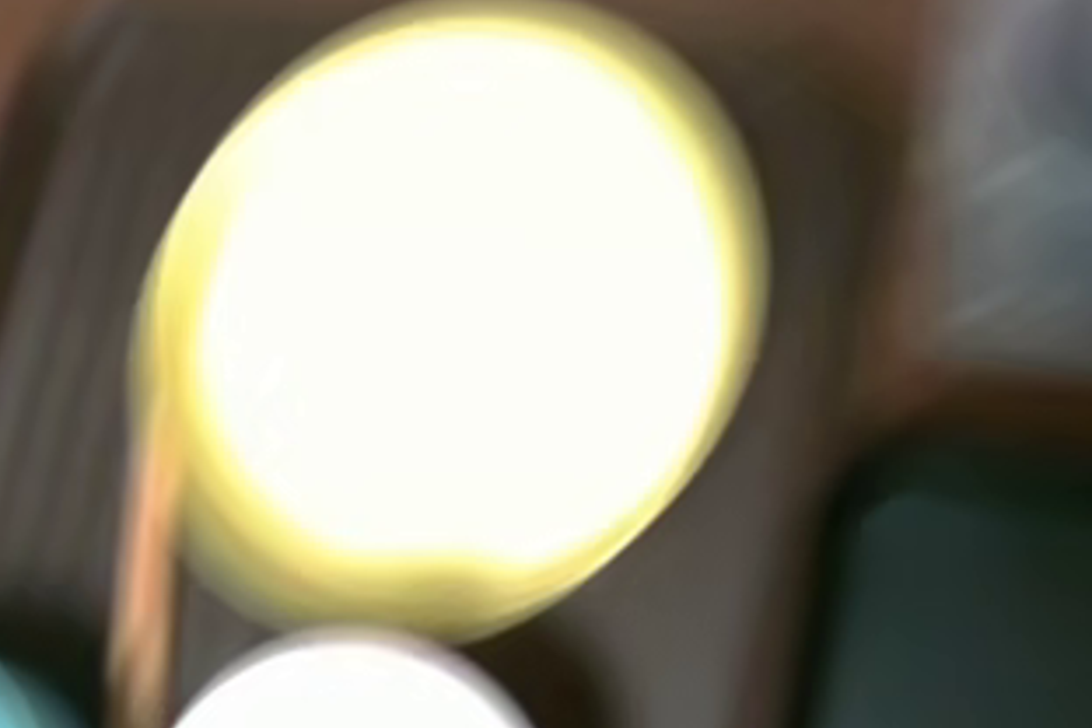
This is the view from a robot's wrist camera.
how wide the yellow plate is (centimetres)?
21.5

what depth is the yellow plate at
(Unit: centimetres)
34.9

